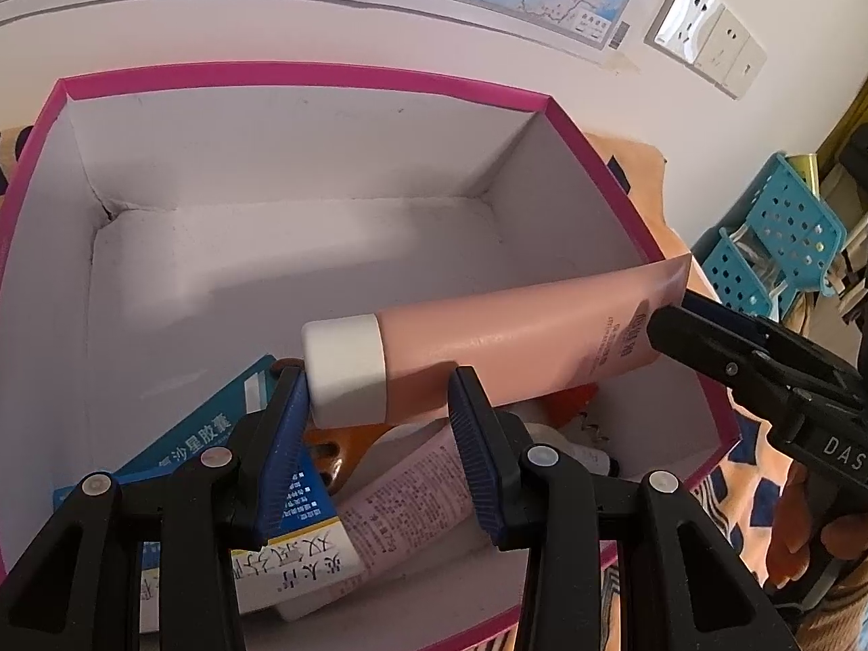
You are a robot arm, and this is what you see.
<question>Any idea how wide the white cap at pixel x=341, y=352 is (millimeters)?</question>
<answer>~22 mm</answer>
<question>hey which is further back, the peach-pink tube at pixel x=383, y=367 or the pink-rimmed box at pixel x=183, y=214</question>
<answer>the pink-rimmed box</answer>
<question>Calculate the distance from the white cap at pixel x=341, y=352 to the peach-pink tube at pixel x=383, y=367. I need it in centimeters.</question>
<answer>~1.2 cm</answer>
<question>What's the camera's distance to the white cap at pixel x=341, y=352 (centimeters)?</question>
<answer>~11.3 cm</answer>
